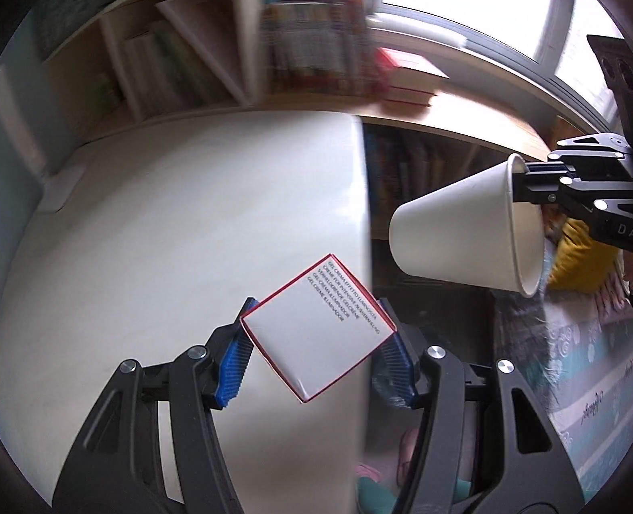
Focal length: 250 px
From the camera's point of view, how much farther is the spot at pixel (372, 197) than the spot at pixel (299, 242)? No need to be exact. 405 mm
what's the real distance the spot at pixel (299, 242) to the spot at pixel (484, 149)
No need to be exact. 483 mm
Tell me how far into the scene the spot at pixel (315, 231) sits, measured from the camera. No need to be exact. 224 mm
